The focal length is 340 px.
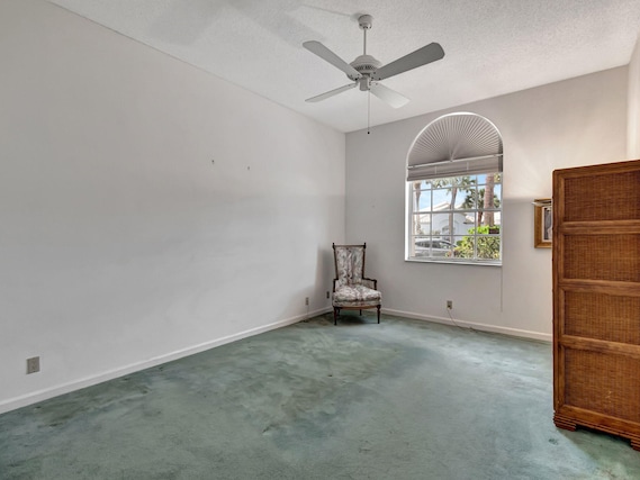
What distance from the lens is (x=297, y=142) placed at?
5.07 meters

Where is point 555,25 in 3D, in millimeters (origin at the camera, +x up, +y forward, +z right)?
(1851, 2843, 2027)

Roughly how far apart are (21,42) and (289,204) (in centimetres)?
308

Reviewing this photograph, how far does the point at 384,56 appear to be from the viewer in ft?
11.2

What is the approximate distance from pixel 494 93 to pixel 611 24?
1.48 metres

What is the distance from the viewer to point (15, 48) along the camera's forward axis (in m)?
2.63

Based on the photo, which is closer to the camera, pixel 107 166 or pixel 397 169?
pixel 107 166

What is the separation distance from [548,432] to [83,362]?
11.8ft

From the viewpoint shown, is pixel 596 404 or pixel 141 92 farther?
pixel 141 92

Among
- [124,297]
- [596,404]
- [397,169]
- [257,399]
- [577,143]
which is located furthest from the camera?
[397,169]

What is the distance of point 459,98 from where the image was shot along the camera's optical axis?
440 cm

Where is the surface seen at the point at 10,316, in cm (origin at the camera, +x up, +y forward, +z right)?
(-57, 262, -231)

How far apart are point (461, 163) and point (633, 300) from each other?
3.13m

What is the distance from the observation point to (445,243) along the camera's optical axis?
5.08 m

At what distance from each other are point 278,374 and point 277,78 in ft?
10.6

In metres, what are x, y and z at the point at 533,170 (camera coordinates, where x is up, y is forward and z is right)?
(0.87, 4.11, 2.66)

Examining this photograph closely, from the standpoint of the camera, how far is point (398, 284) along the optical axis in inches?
210

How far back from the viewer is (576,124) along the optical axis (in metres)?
3.81

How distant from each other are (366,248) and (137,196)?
11.6ft

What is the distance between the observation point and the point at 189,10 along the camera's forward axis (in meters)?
2.80

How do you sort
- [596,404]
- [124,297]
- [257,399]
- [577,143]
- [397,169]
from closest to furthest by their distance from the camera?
1. [596,404]
2. [257,399]
3. [124,297]
4. [577,143]
5. [397,169]

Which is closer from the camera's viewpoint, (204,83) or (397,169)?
(204,83)

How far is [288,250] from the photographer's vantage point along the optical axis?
4.93 metres
